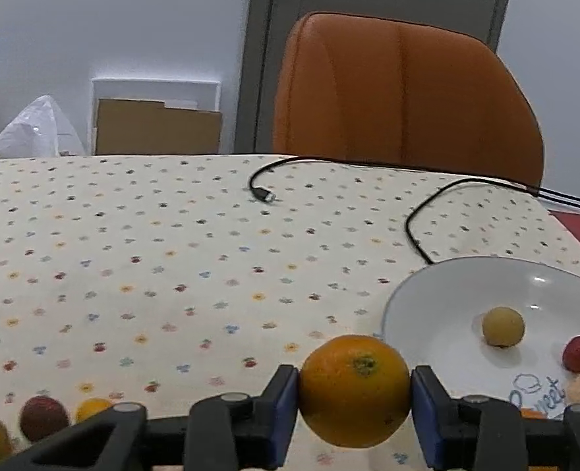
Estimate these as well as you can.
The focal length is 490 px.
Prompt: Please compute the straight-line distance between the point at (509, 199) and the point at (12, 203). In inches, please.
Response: About 20.4 in.

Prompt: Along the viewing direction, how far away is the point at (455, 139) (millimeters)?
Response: 726 mm, roughly.

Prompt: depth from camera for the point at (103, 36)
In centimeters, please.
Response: Close to 152.2 cm.

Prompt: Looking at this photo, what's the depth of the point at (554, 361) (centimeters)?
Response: 27.8 cm or so.

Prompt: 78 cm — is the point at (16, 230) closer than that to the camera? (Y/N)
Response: Y

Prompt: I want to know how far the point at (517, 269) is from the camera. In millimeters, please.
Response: It's roughly 315 mm from the lens.

